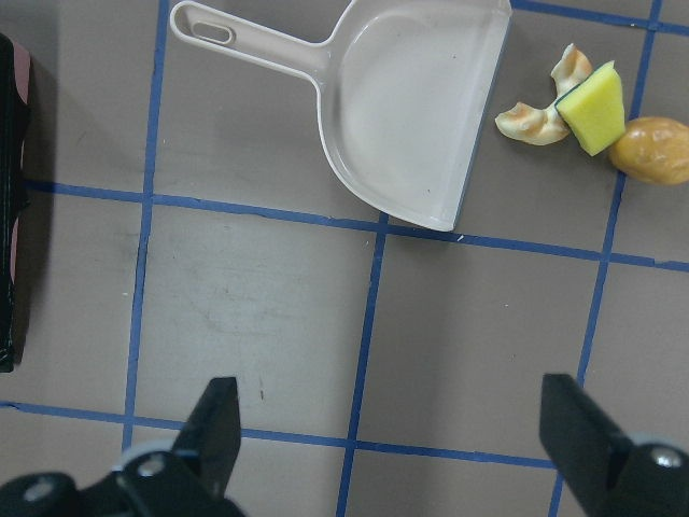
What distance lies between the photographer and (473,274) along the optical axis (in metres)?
0.531

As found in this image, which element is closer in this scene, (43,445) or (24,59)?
(24,59)

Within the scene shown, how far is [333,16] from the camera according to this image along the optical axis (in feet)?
1.616

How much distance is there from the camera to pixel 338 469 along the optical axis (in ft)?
1.807

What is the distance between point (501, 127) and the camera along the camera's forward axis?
0.493 m

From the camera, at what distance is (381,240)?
522 mm

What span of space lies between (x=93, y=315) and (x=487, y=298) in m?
0.411

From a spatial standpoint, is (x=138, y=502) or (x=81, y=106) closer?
(x=138, y=502)

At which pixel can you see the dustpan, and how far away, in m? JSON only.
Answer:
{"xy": [415, 107], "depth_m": 0.504}

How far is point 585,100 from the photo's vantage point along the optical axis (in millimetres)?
447

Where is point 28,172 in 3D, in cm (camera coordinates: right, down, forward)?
(-32.3, -8.4, 49.9)

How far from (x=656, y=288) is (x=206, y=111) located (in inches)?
19.93

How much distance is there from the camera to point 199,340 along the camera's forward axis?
1.727ft

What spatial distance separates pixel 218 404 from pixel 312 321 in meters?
0.407

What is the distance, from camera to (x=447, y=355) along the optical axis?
0.541 meters

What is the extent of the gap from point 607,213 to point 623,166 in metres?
0.061

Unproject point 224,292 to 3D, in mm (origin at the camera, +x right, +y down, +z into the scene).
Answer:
(-133, 37, 521)

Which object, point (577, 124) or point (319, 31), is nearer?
point (577, 124)
